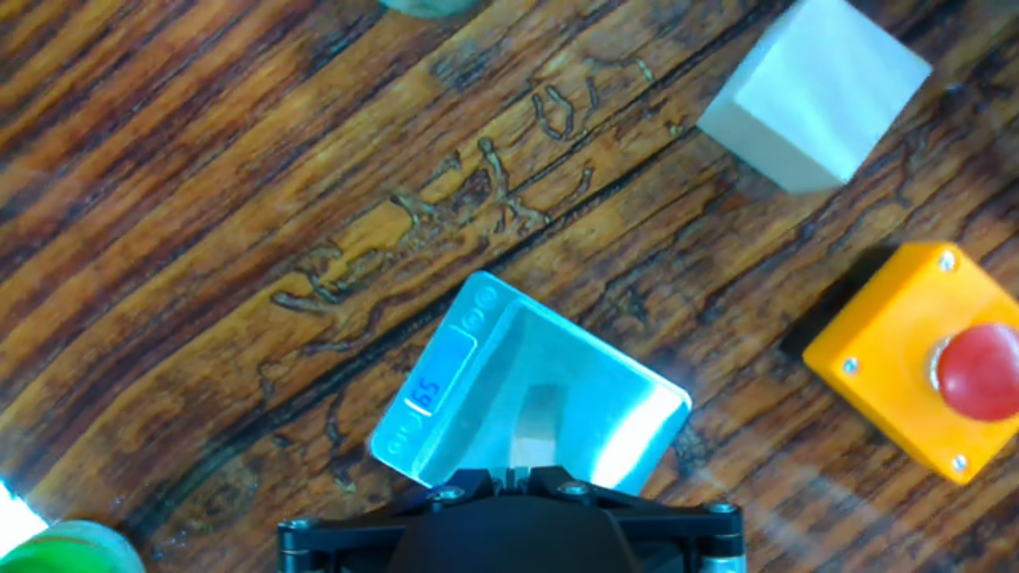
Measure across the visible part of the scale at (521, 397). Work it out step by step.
Physical span ≈ 12.3 cm
Edge pixels: (420, 358), (639, 489)
Apparent span = √((639 − 420)² + (489 − 358)²) = 255 px
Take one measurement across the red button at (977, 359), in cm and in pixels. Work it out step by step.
Physical span ≈ 3.5 cm
Edge pixels: (977, 327), (977, 419)
Apparent span = 419 − 327 = 92 px
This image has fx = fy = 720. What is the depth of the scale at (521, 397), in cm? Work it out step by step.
Depth = focal length × physical span ÷ apparent span = 720 × 12.3 ÷ 255 = 34.7 cm
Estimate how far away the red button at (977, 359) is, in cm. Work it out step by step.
Depth = focal length × physical span ÷ apparent span = 720 × 3.5 ÷ 92 = 27.4 cm
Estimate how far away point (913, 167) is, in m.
0.350
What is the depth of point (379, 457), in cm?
34.4
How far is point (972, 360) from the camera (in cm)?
26.9
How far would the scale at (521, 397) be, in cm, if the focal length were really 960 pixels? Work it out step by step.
Depth = focal length × physical span ÷ apparent span = 960 × 12.3 ÷ 255 = 46.3 cm
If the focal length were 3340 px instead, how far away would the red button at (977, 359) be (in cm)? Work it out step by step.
Depth = focal length × physical span ÷ apparent span = 3340 × 3.5 ÷ 92 = 127.1 cm
